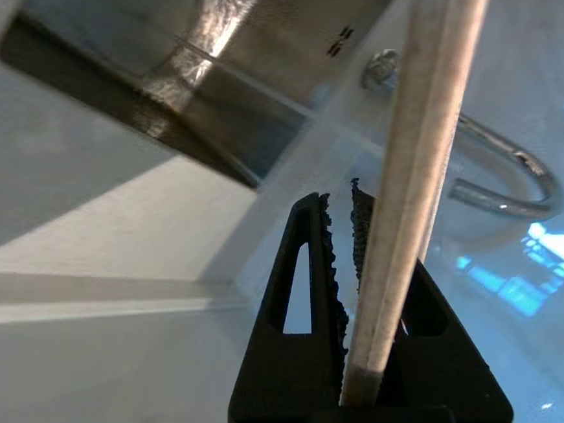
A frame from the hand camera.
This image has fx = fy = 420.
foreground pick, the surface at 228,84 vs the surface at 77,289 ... the surface at 77,289
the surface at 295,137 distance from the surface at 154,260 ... 28 centimetres
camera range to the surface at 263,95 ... 66 centimetres
